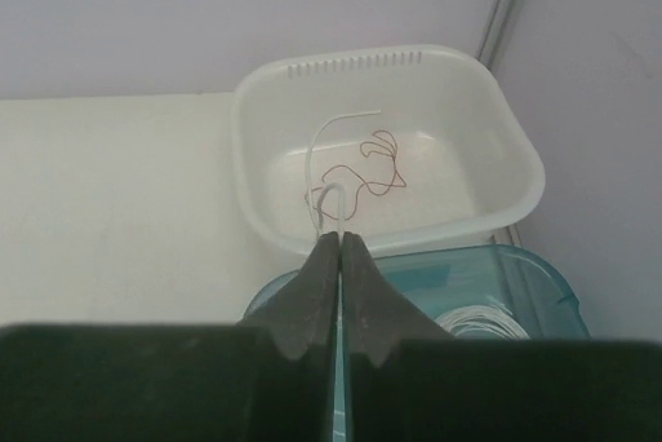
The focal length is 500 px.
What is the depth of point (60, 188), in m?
0.709
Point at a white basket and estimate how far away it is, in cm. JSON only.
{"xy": [470, 163], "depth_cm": 74.9}
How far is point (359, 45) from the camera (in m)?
0.803
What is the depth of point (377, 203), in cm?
71.9
